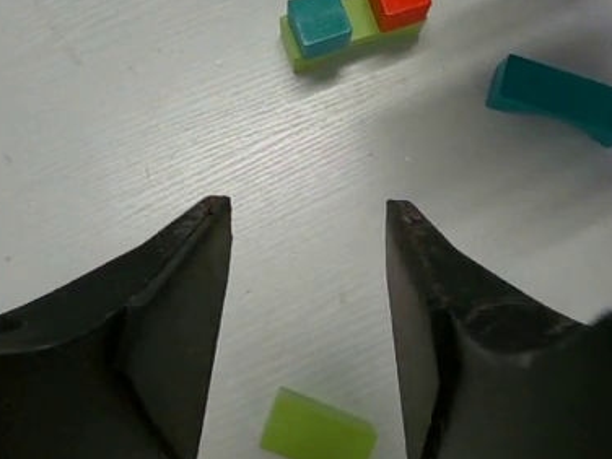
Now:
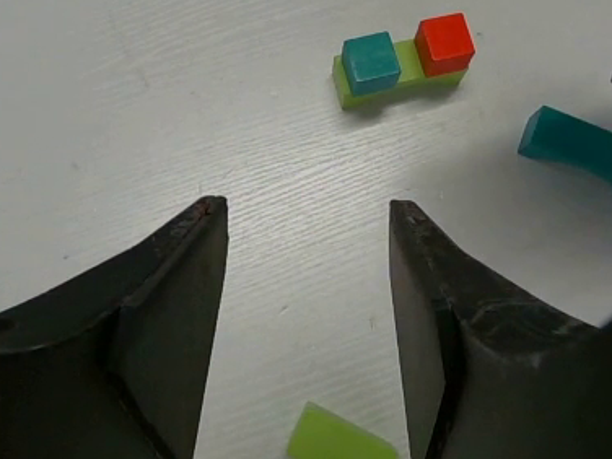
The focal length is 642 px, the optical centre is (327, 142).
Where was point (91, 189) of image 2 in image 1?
[29, 183]
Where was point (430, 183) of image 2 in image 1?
[395, 145]
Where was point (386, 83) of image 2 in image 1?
[337, 44]
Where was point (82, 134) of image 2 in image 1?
[12, 123]
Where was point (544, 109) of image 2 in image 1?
[511, 59]
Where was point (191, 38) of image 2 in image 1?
[123, 7]
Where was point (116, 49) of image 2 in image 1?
[41, 26]
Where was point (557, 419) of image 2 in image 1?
on the gripper
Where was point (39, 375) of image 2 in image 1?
on the gripper
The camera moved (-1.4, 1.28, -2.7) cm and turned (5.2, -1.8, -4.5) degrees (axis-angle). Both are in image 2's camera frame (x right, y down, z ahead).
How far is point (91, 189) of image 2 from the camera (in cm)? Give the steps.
Match in image 1: (29, 183)
Lens distortion: small
Corrected for the turn = (29, 183) rotated by (-5.2, 1.8, 4.5) degrees = (46, 218)
Shift in x = 46 - 91 = -45 px
Pixels from centre = 46 - 327 = -281 px
Depth = (focal length * move right - pixels from centre * move ahead) / shift = (642 * (-1.4) - (-281) * (-2.7)) / (-45) = (-898.8 - 758.7) / (-45) = -1657.5 / (-45) = 36.8 cm
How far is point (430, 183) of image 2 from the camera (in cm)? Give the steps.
Match in image 1: (395, 145)
Lens distortion: small
Corrected for the turn = (395, 145) rotated by (-5.2, 1.8, 4.5) degrees = (413, 210)
Shift in y = 210 - 183 = 27 px
Pixels from centre = 210 - 142 = 68 px
Depth = (focal length * move down - pixels from centre * move ahead) / shift = (642 * 1.28 - 68 * (-2.7)) / 27 = (821.76 - (-183.6)) / 27 = 1005.36 / 27 = 37.2 cm
